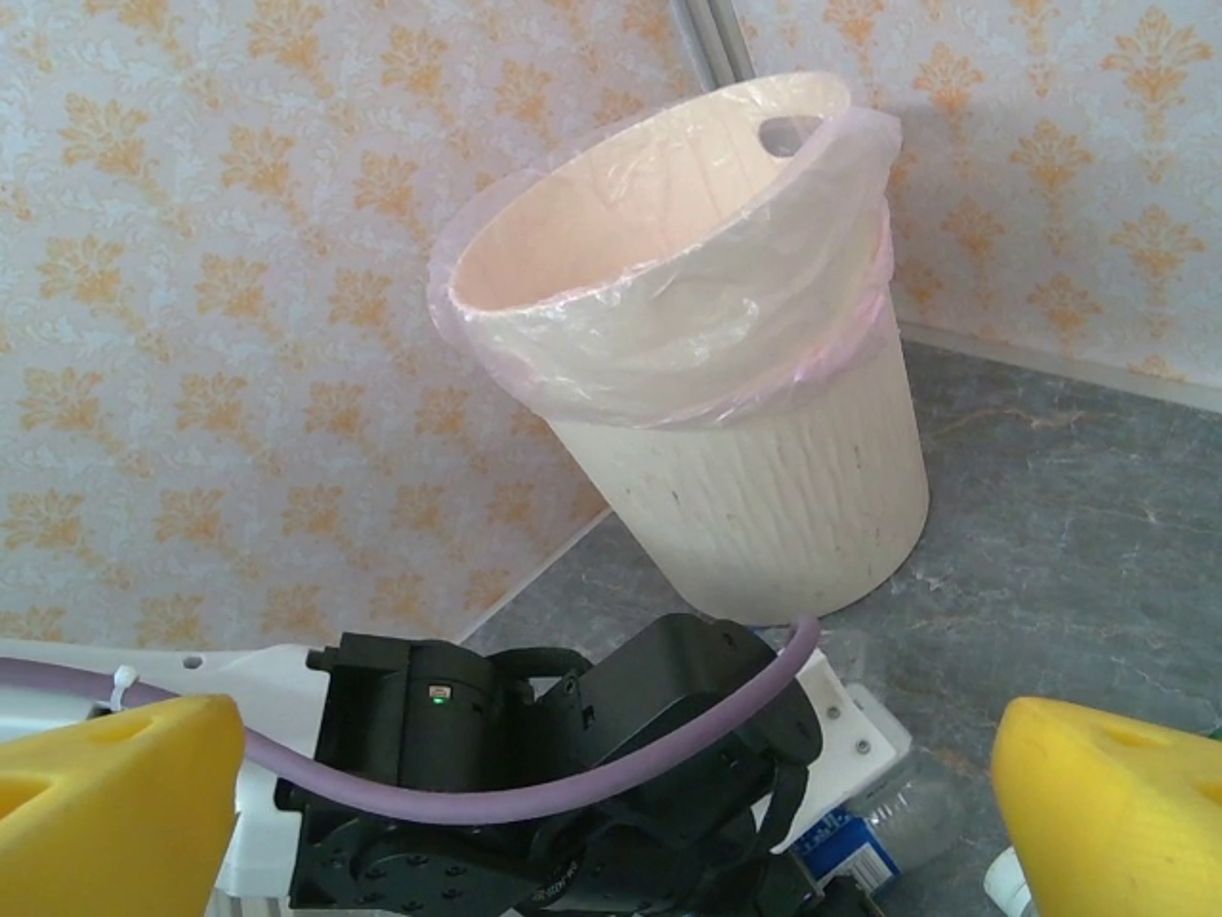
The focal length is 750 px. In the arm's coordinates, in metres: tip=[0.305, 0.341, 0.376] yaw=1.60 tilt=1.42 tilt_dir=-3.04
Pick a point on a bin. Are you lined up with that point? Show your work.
Bin: at (764, 497)
Where the gripper would land if it went straight down: below the picture
Gap right in the picture ≈ -0.008 m
Gap up in the picture ≈ 0.290 m
Picture right, in the arm's axes = (cos(yaw), sin(yaw)) = (cos(1.60), sin(1.60)) = (-0.029, 1.000)
Picture up, in the arm's axes = (-sin(yaw), cos(yaw)) = (-1.000, -0.029)
Move = gap right · picture right + gap up · picture up = -0.008 · (-0.029, 1.000) + 0.290 · (-1.000, -0.029) = (-0.290, -0.016) m
Goal = tip + move = (0.305, 0.341) + (-0.290, -0.016) = (0.015, 0.325) m
Distance to move = √((-0.290)² + (-0.016)²) = 0.290 m
Lined up (within 0.02 m)? 0.290 ≥ 0.02, so no
